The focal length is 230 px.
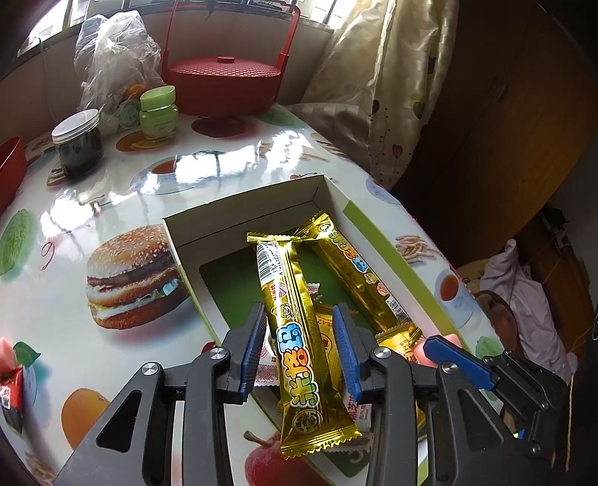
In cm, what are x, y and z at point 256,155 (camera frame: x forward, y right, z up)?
(26.0, -4.9, 11.6)

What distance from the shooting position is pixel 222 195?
207 mm

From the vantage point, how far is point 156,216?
0.566ft

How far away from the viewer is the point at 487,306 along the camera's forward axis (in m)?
0.568

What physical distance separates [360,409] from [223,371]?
0.093 meters

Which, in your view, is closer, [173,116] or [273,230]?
[273,230]

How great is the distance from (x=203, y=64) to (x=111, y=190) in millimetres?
275

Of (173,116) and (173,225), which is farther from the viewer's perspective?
(173,116)

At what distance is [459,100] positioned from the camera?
19.40 inches

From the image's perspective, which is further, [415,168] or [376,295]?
[415,168]

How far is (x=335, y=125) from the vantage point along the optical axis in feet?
1.747

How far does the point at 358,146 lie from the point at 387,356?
58.9cm

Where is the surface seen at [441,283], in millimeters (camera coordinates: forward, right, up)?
(219, 161, -36)

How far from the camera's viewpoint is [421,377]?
0.220 ft

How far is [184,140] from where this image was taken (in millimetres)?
245

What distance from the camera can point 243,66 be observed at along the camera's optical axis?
0.959 ft

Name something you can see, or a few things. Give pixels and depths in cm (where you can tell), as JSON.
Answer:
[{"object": "red handled basket", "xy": [224, 80], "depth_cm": 25.8}, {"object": "long gold bar", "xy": [299, 337], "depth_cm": 10.6}, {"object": "curtain", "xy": [392, 94], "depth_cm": 47.0}, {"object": "plastic bag", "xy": [112, 60]}, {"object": "green jar", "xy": [159, 112], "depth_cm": 21.2}, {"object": "dark jar", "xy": [77, 142]}]

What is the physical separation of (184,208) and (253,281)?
0.095m
